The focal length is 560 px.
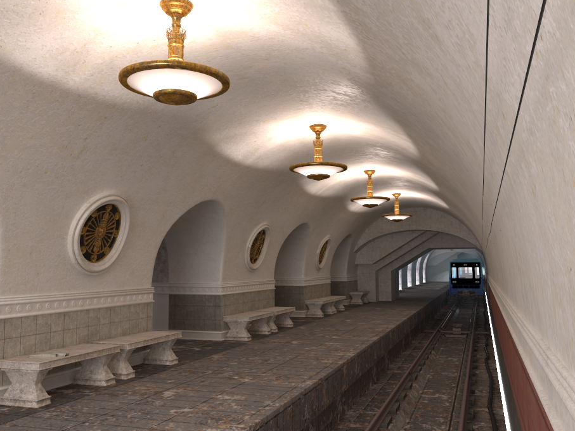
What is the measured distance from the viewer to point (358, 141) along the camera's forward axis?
10866mm

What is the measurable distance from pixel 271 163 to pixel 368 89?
4.80 meters

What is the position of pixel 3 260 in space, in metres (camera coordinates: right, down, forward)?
(-3.32, 0.53, 6.59)

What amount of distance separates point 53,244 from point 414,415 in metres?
6.92

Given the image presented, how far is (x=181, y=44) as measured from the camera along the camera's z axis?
5.18 meters

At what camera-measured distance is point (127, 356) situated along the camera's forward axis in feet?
26.4

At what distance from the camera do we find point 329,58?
19.9 ft

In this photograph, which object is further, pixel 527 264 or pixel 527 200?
pixel 527 264

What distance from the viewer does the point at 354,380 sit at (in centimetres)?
993

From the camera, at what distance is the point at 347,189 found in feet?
53.5

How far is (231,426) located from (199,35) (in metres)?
4.02

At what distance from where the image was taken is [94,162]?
24.1 ft

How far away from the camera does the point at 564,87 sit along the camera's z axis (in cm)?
105

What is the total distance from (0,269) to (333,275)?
17957 millimetres

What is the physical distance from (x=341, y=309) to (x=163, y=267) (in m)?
9.31

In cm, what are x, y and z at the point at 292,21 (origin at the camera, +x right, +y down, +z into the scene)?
(5, -181, 525)

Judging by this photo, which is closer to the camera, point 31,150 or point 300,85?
point 31,150

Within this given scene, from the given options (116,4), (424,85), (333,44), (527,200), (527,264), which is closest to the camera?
(527,200)

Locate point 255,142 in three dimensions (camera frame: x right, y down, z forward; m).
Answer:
(-0.57, -1.28, 9.96)

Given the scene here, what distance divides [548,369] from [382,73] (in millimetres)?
3911

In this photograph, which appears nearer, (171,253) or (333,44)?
(333,44)

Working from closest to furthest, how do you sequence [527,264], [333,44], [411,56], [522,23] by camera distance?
[522,23] < [527,264] < [411,56] < [333,44]

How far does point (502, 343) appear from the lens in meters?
8.18
